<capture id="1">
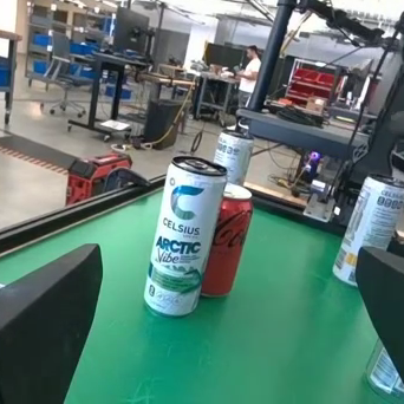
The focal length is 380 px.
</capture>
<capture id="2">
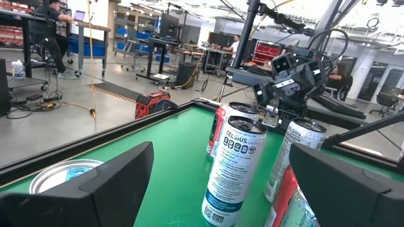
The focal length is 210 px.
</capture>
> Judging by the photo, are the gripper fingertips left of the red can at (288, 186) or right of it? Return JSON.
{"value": "left"}
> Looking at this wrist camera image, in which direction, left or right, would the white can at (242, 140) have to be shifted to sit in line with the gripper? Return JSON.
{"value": "left"}
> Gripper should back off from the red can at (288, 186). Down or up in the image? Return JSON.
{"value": "up"}
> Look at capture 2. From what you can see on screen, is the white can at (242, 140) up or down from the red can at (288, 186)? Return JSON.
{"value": "up"}
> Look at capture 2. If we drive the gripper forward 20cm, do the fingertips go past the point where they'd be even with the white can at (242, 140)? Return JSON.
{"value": true}
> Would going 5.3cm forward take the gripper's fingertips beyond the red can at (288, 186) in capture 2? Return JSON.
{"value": false}
